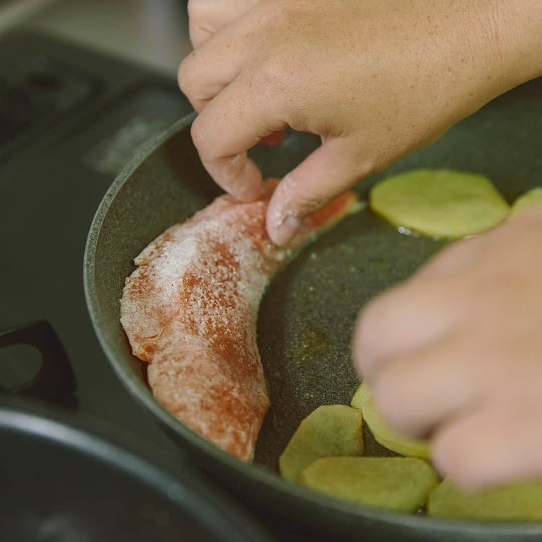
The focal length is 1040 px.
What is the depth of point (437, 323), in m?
0.325
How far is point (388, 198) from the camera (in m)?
0.540
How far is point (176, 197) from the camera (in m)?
0.501
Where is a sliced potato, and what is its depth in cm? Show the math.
Position in the image: (440, 202)
Endpoints: (370, 196), (509, 208)
Size in the image = sqrt((509 - 370)**2 + (208 - 196)**2) = 140 px
Physical size ~ 7.2 cm
Depth = focal length * physical size / size in the image = 1040 * 7.2 / 140 = 53.5 cm
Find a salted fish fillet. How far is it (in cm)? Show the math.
Position in the image: (211, 315)
Endpoints: (189, 426), (233, 200)
Size in the image = sqrt((233 - 189)**2 + (426 - 200)**2) = 230 px
Physical size ~ 9.8 cm
Depth = focal length * physical size / size in the image = 1040 * 9.8 / 230 = 44.3 cm
